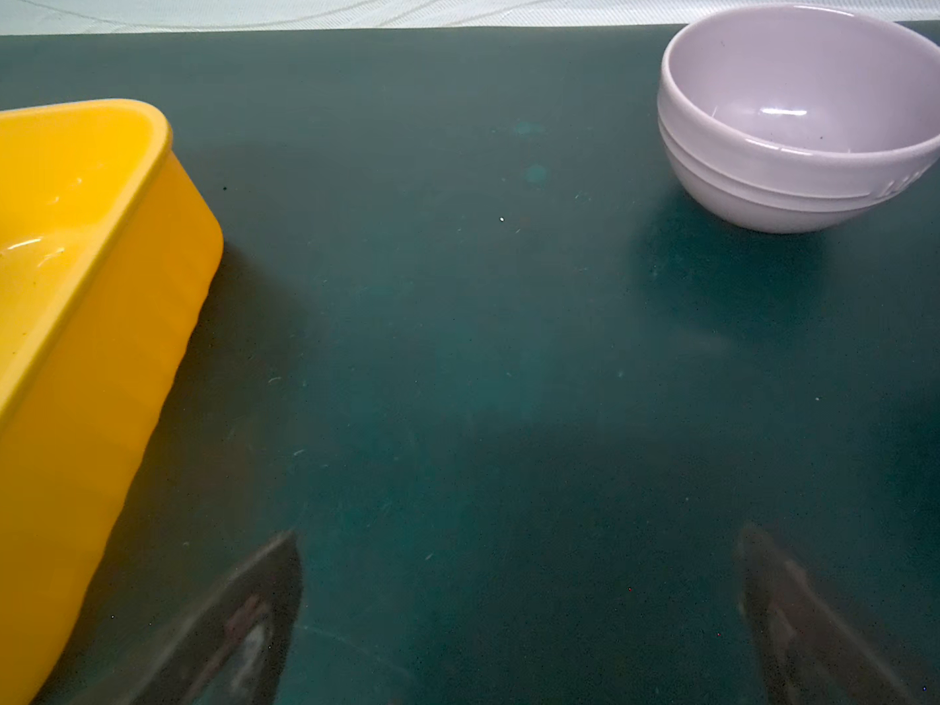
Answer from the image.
Q: To get the tool pointing straight at the lilac bowl at x=812, y=115, which way do I go and by how much?
[A] left by 16.2 cm; down by 6.7 cm
[B] left by 16.2 cm; up by 6.7 cm
[C] right by 16.2 cm; down by 6.7 cm
[D] right by 16.2 cm; up by 6.7 cm
A: D
Q: From the camera, how far is the lilac bowl at x=812, y=115?
[A] 23.7 cm
[B] 12.4 cm
[C] 45.3 cm
A: A
